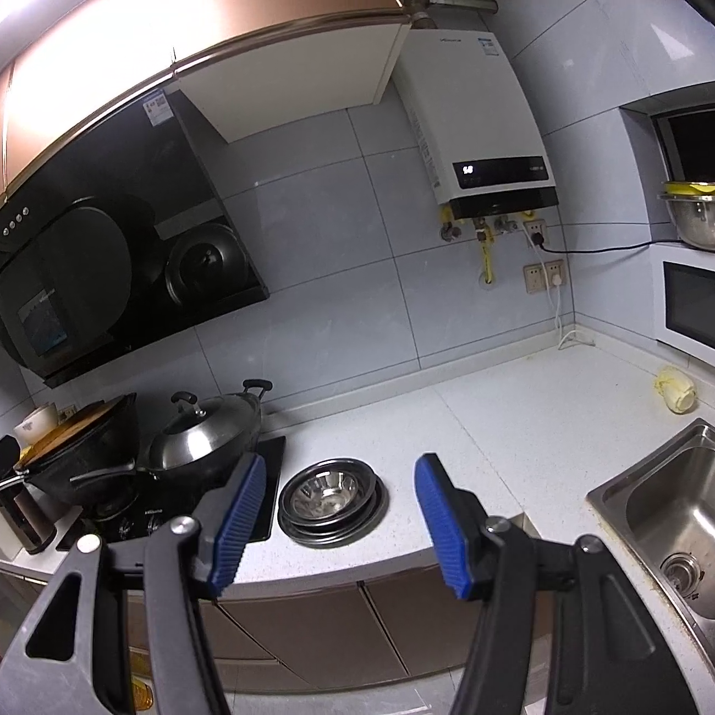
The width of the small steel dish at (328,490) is 0.283 meters.
